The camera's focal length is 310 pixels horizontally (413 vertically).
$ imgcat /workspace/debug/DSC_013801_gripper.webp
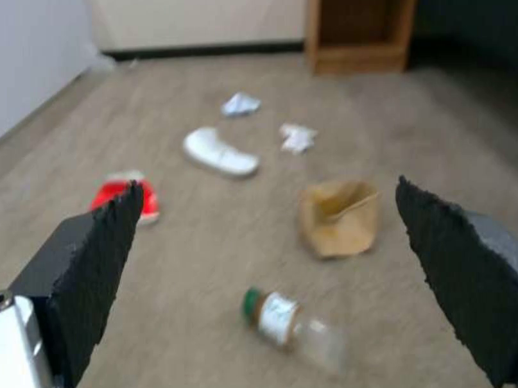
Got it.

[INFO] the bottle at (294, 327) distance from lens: 49.5 cm
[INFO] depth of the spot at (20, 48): 110.8 cm
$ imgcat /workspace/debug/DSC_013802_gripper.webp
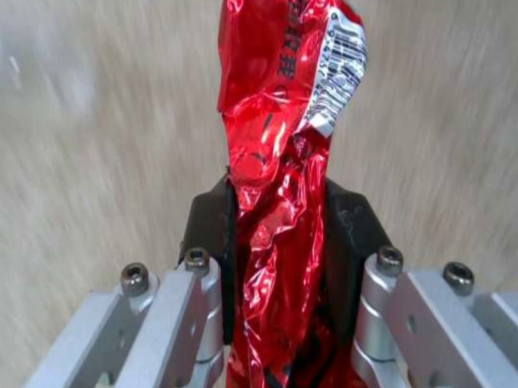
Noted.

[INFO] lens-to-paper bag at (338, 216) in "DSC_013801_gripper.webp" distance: 67.9 cm
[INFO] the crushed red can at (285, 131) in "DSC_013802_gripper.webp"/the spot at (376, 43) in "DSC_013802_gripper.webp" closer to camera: The crushed red can at (285, 131) in "DSC_013802_gripper.webp"
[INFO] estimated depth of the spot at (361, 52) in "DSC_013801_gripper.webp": 137.0 cm
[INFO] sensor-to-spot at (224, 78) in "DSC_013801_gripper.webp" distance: 141.3 cm
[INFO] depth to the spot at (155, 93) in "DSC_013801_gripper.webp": 131.0 cm
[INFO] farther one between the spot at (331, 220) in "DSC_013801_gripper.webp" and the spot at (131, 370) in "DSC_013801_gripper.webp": The spot at (331, 220) in "DSC_013801_gripper.webp"
